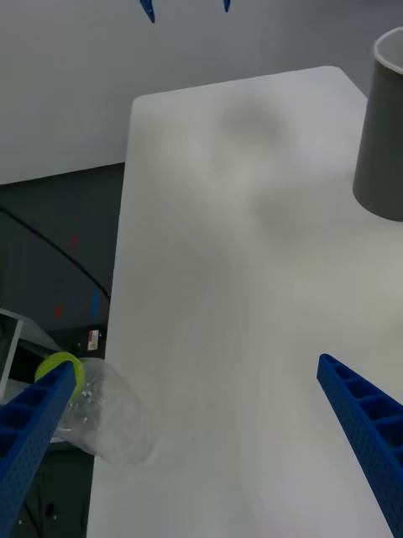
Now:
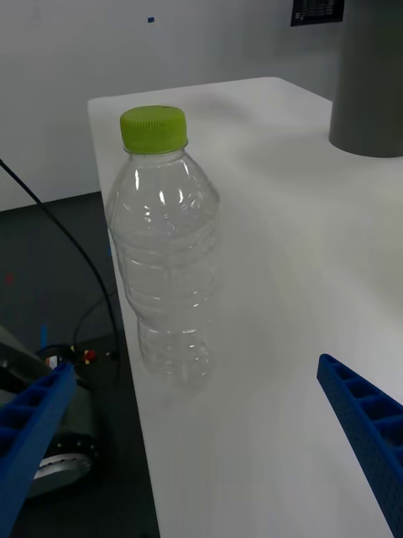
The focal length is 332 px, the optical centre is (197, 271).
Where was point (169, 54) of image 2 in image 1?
[235, 10]
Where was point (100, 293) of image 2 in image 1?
hidden
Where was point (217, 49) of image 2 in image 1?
[292, 0]
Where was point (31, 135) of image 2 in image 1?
[95, 102]
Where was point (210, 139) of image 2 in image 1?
[231, 173]
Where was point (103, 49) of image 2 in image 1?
[165, 9]
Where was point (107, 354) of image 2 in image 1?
hidden
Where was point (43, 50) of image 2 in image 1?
[105, 15]
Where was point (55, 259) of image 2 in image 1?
[111, 227]
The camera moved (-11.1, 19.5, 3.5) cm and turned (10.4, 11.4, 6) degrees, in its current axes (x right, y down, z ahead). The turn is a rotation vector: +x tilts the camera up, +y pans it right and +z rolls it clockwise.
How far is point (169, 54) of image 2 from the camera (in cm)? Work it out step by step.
In image 1: (235, 10)
Lens distortion: too large to triangulate
Depth by eye ≈ 166.1 cm
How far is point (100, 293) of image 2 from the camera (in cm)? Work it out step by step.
In image 1: hidden, so can't triangulate
Depth by eye ≈ 135.3 cm
